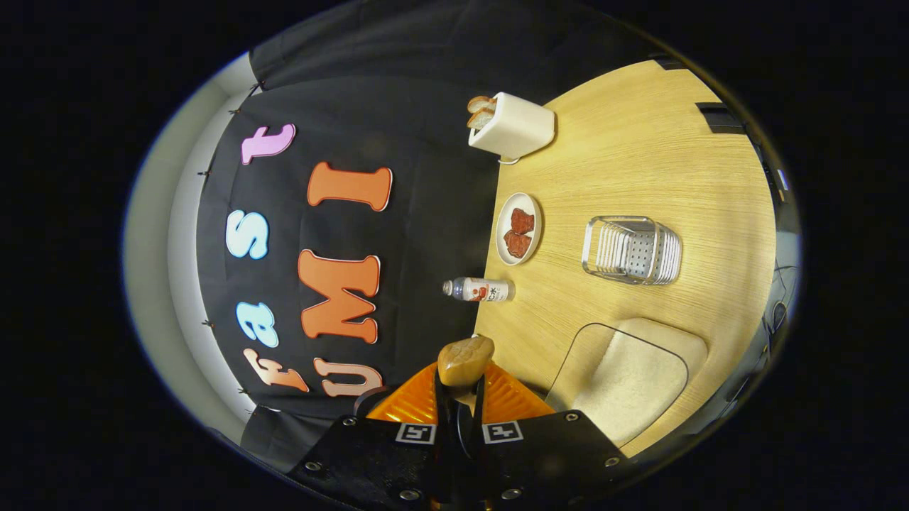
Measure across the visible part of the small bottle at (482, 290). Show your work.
True span ≈ 18.6 cm
Edge pixels: (442, 288), (513, 292)
Span in the image = √((513 - 442)² + (292 - 288)²) = 71 px
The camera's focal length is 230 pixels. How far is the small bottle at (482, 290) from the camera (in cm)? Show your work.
Depth = focal length × true span / span in the image = 230 × 18.6 / 71 = 60.3 cm
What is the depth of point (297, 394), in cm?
72.7
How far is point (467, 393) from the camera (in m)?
0.108
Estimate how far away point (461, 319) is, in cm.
86.0
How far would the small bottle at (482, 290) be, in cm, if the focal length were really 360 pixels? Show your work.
Depth = focal length × true span / span in the image = 360 × 18.6 / 71 = 94.3 cm
